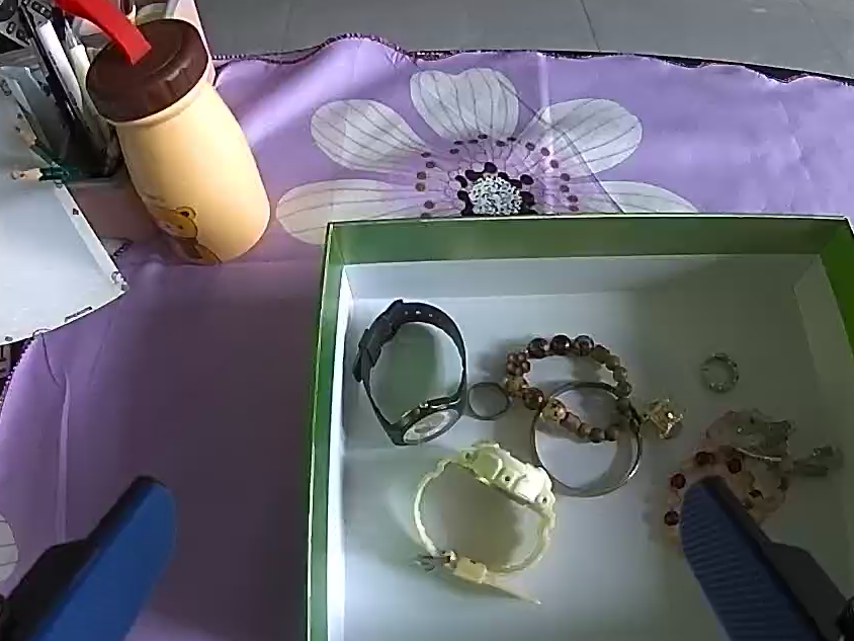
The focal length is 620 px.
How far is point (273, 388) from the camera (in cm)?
32.4
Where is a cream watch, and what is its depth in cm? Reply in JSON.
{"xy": [528, 485], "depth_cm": 25.5}
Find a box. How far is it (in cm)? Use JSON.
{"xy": [669, 289], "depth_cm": 33.7}
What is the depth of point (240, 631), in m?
0.261
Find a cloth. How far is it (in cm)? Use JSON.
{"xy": [197, 398], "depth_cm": 32.2}
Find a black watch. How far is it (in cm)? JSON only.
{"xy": [433, 417], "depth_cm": 29.5}
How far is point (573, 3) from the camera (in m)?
1.199
